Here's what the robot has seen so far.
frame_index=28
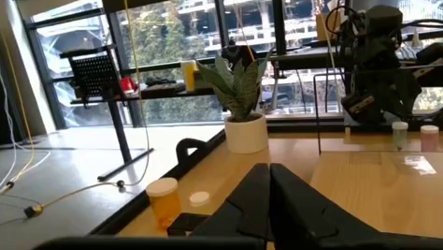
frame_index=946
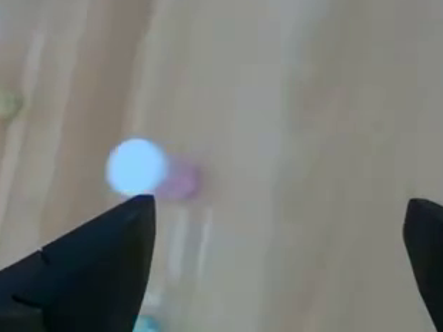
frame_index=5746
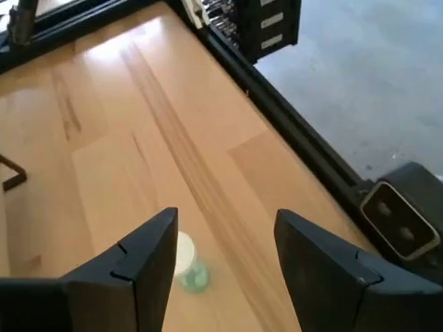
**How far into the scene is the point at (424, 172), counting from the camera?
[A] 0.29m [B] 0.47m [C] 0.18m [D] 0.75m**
[C]

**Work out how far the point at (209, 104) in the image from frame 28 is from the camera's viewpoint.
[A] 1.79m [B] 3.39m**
[B]

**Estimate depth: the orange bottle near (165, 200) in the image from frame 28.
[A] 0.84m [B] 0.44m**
[B]

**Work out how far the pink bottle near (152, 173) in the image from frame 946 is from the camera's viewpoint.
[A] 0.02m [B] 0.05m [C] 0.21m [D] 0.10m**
[C]

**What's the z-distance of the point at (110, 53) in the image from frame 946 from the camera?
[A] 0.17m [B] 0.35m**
[B]

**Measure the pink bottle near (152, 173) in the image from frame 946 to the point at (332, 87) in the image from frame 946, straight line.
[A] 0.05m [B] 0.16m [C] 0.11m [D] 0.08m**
[C]

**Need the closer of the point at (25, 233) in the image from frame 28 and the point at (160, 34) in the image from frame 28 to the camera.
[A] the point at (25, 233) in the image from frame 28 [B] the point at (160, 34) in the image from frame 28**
[A]

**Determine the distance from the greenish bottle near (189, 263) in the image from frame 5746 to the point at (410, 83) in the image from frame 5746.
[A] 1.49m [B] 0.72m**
[A]

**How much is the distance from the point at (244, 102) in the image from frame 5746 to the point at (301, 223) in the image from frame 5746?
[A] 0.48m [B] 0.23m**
[B]

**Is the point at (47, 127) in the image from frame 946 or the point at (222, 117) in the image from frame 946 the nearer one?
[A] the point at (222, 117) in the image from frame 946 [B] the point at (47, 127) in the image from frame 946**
[A]

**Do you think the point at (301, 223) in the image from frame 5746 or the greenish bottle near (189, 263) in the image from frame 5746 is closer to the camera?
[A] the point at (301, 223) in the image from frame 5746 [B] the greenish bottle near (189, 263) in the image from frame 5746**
[A]

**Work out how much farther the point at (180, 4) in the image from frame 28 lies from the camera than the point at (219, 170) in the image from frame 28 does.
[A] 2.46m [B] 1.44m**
[A]

